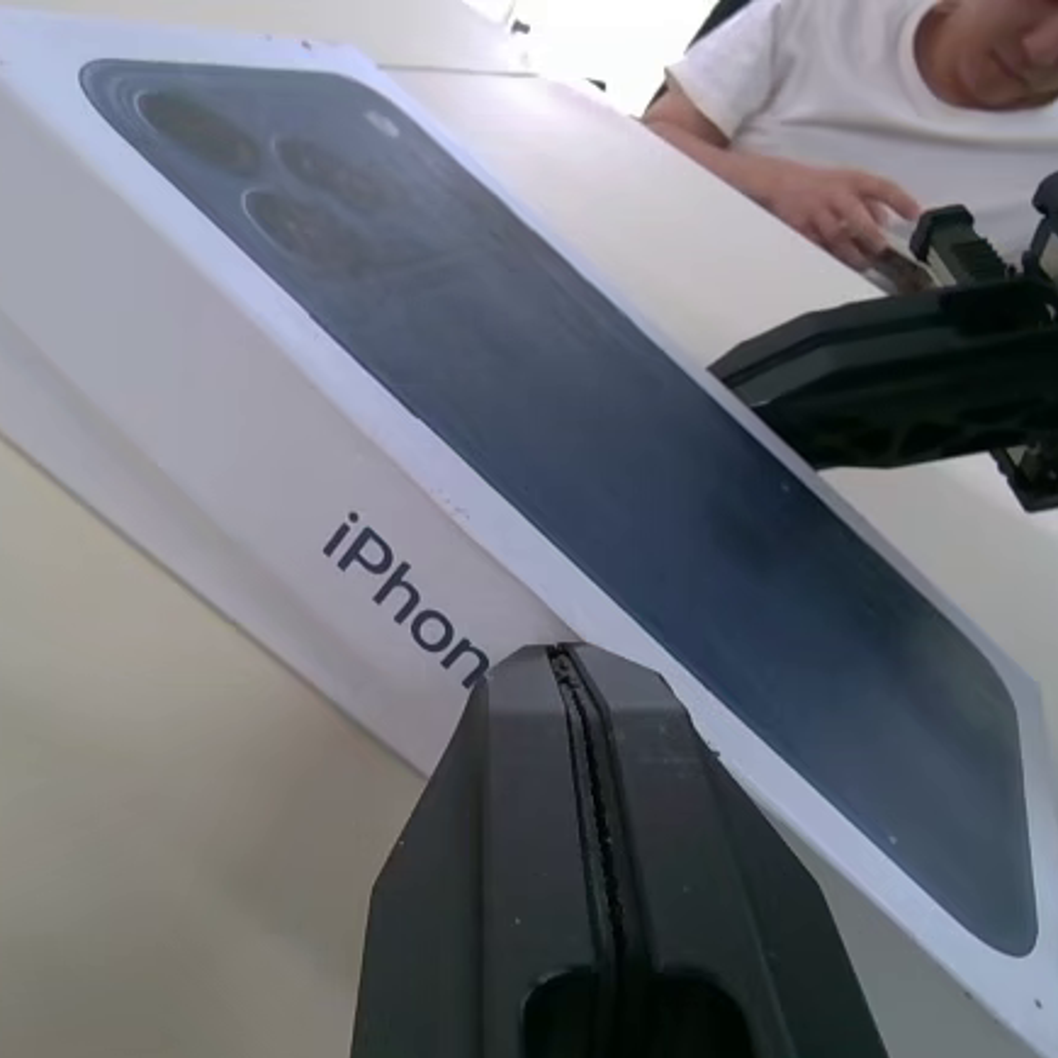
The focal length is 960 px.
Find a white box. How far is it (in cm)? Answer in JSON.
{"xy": [217, 278], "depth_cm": 10.1}
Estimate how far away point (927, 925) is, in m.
0.105
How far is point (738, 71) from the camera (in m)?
0.918
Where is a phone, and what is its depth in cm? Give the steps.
Location: (412, 266)
Opposite edges: (195, 63), (1027, 836)
Size in the image = √((1027 − 195)² + (836 − 63)²) = 1136 px
Actual size ≈ 16.1 cm
Depth = focal length × actual size ÷ size in the image = 960 × 16.1 ÷ 1136 = 13.6 cm
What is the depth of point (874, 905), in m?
0.102
